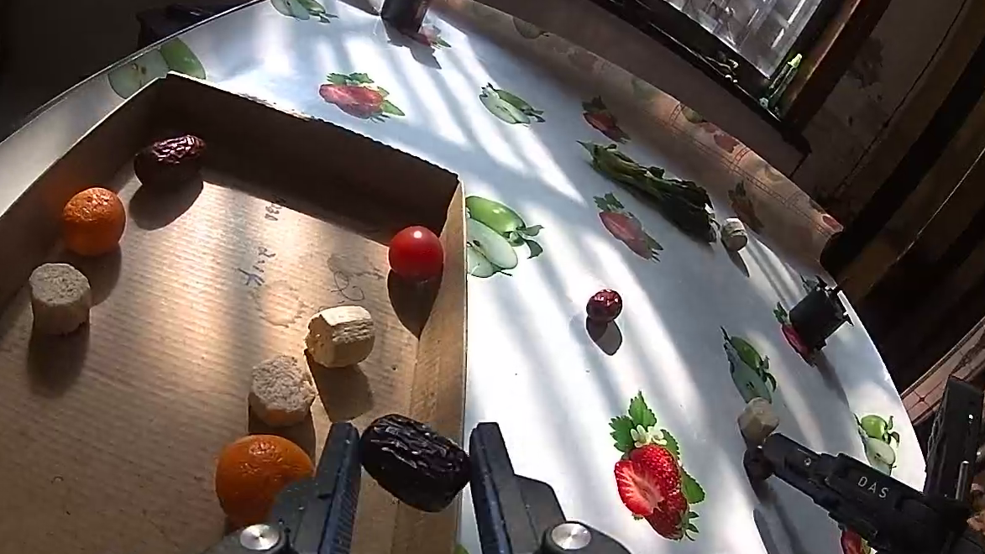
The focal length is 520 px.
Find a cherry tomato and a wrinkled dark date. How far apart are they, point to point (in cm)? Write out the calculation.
Cherry tomato: pixel (416, 251), depth: about 26.9 cm
Wrinkled dark date: pixel (416, 463), depth: about 11.2 cm
Difference across the image: about 6.3 cm
Depth difference = 26.9 - 11.2 = 15.7 cm
Total distance = sqrt(difference across the image^2 + depth difference^2) = sqrt(6.3^2 + 15.7^2) = 16.9 cm
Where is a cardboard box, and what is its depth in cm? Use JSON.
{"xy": [107, 421], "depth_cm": 17.0}
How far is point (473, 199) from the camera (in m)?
0.370
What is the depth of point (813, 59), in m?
1.020
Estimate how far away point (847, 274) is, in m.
1.146
